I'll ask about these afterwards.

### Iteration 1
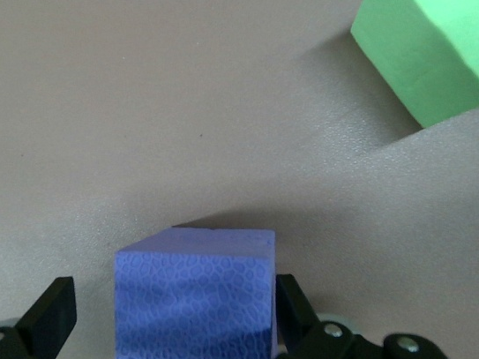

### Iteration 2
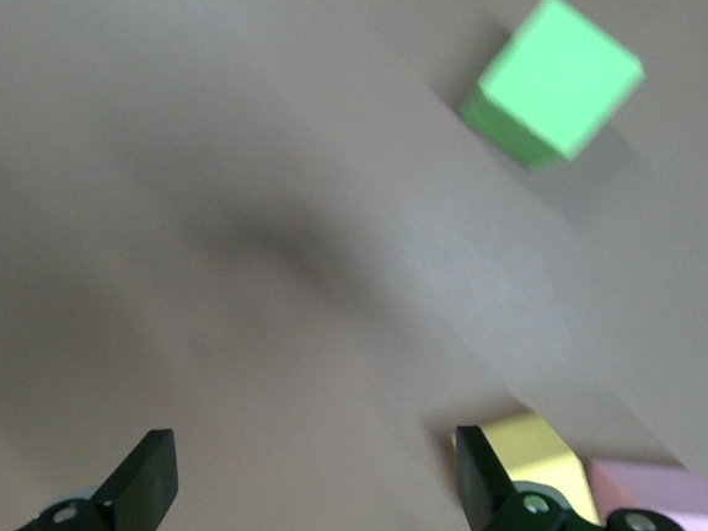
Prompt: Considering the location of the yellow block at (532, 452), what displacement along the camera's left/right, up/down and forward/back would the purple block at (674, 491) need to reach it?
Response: left by 81 millimeters, up by 22 millimeters, forward by 2 millimeters

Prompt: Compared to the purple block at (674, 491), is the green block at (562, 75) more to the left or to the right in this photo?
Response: left

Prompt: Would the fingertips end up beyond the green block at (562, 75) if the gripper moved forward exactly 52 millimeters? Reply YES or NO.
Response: NO

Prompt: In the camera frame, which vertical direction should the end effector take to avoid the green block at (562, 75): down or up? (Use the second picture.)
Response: down

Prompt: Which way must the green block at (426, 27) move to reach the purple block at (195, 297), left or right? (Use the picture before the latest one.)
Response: left

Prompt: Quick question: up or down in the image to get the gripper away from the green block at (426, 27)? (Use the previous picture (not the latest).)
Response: down

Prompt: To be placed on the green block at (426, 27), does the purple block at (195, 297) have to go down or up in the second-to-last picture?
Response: up

